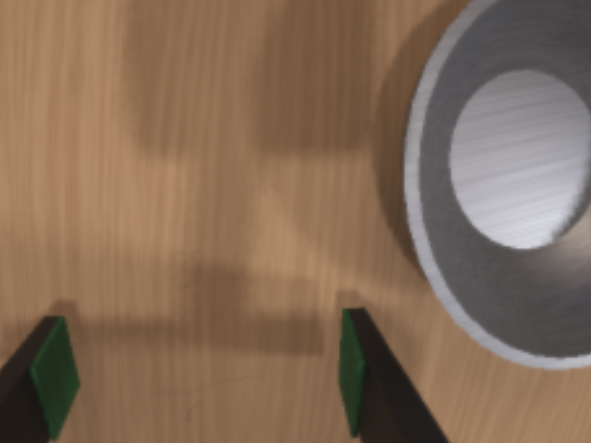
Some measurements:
> What is the distance between the camera and the surface at <221, 281>?
142 mm.
> How far away does the bowl near <563, 167> sit from the point where this was shot?
142 mm.
> Give me the range from the camera to the surface at <506, 221>.
143 mm.
> the depth at the surface at <151, 169>?
135 mm.
> Range to the surface at <16, 185>?
131 mm.
> Are the camera and the surface at <356, 229> more than 100 mm apart? Write 1 for yes and 0 for no.
1
> Give me the depth of the surface at <159, 260>.
139 mm.
> What depth does the camera see the surface at <216, 58> at?
131 mm.
